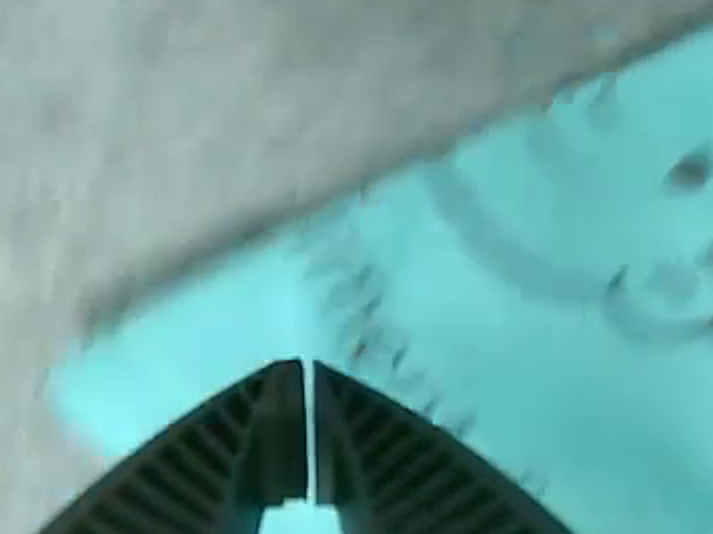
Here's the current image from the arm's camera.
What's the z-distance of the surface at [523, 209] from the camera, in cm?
20.7 centimeters from the camera.
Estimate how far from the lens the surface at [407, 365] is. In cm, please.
It's about 21.7 centimeters away.
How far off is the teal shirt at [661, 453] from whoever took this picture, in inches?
Depth: 8.6 inches.
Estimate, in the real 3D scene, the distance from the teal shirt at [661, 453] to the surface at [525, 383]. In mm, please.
~37 millimeters
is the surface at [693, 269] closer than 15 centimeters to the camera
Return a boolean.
false
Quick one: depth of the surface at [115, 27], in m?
It's about 0.201 meters away.
